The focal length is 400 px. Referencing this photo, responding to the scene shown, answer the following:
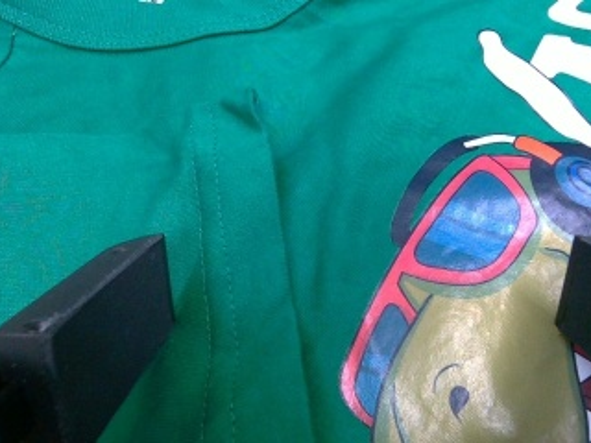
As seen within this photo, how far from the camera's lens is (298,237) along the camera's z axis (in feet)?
0.339

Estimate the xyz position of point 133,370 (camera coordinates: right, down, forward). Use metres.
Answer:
(-0.027, 0.025, 0.071)

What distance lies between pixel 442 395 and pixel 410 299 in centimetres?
2.2

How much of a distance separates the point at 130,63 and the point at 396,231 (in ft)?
0.346

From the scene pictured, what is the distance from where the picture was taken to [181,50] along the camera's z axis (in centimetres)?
14.0

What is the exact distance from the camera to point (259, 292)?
98 mm

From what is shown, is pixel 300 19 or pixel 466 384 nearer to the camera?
pixel 466 384

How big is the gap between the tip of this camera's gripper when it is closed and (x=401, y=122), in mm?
40

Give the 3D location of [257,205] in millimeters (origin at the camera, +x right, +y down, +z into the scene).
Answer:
(-10, -4, 108)

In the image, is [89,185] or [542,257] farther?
[89,185]

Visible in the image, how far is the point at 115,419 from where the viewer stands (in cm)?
7.8

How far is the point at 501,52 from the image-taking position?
13.0cm

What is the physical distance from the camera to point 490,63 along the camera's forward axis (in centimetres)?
12.8

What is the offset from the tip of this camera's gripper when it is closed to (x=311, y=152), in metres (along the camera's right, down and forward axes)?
(-0.014, -0.027, 0.004)

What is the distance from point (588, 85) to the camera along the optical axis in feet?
0.394

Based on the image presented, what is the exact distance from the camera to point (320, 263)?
0.328ft

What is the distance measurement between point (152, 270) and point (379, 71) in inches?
3.74

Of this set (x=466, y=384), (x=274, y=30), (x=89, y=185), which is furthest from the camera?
(x=274, y=30)

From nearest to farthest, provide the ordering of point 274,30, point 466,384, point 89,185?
1. point 466,384
2. point 89,185
3. point 274,30

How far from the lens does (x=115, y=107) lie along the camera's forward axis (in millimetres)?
131

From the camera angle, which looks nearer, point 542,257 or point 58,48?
point 542,257

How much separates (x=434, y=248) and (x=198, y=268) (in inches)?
2.30

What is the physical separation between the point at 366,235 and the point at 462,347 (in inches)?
1.38

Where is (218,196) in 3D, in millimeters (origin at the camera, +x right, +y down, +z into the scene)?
(-20, -7, 109)

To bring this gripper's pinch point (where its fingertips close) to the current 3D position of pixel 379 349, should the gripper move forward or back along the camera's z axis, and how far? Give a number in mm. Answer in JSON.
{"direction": "back", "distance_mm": 23}

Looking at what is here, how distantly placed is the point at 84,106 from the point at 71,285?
0.087 m

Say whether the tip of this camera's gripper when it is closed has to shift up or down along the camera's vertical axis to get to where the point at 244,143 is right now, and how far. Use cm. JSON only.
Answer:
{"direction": "up", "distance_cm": 3.0}
